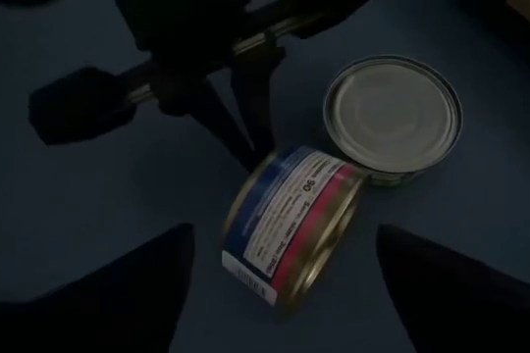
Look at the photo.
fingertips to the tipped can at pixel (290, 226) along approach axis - 28 millimeters
